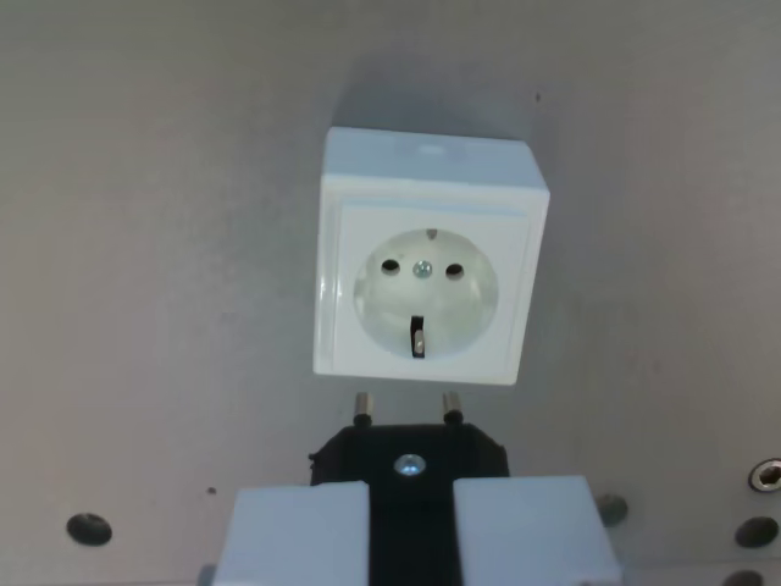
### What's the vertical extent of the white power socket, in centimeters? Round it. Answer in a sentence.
In this pose, the height of the white power socket is 5 cm.

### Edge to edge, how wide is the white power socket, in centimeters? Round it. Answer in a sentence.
The physical width of the white power socket comes out to 6 cm.

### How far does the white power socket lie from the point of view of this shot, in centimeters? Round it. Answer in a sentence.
The distance from the camera to the white power socket is 21 cm.

